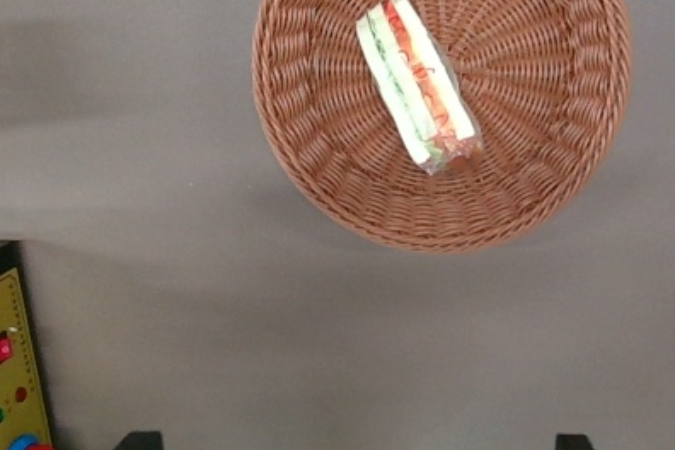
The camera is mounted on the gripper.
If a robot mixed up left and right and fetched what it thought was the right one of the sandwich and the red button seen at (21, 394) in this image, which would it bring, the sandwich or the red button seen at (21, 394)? the red button
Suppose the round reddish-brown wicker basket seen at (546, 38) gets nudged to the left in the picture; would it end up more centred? yes
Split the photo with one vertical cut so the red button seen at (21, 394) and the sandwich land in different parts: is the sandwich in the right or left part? right
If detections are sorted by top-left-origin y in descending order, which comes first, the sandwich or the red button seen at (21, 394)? the red button
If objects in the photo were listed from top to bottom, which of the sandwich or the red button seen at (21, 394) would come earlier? the sandwich
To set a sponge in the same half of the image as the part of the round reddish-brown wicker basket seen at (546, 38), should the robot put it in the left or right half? right
